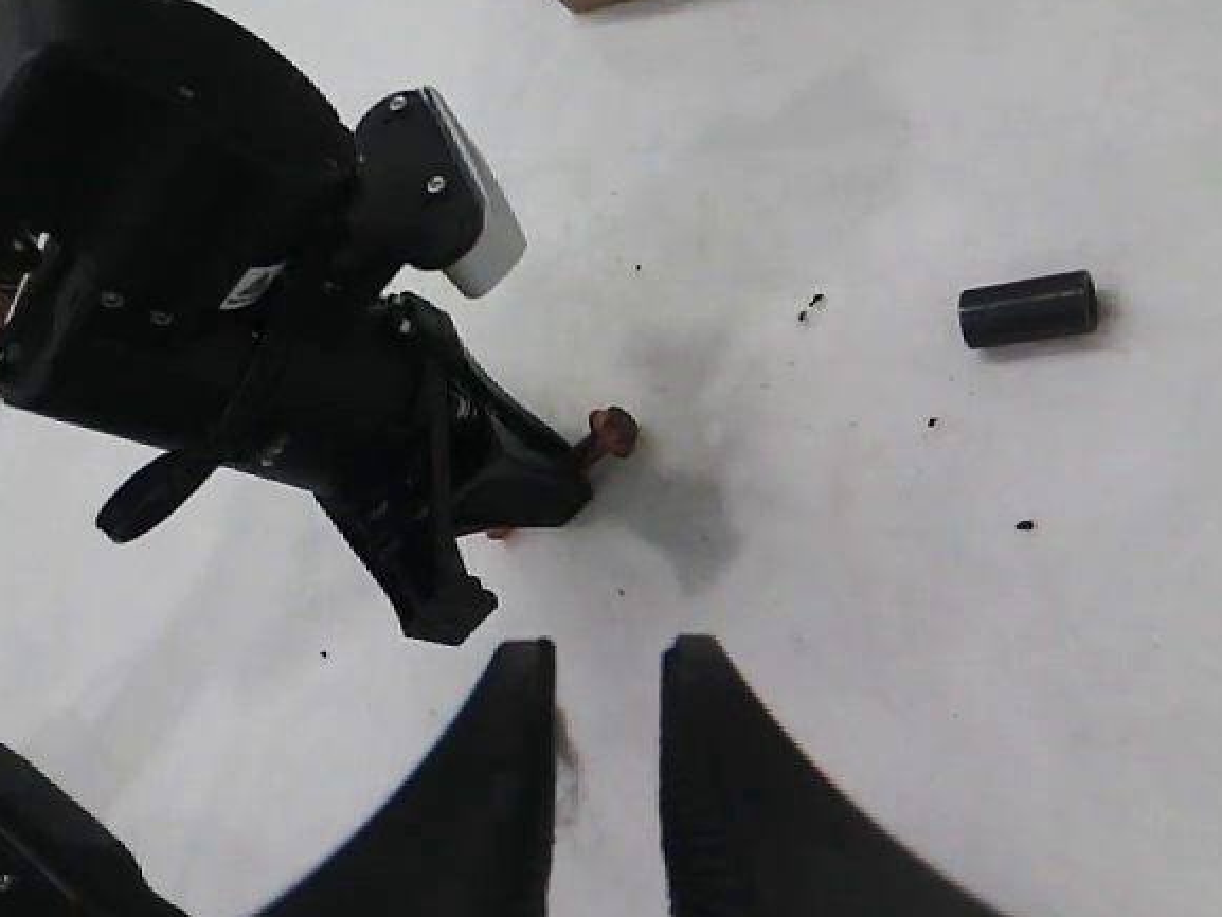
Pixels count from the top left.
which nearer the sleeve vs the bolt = The sleeve.
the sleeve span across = 1.7 cm.
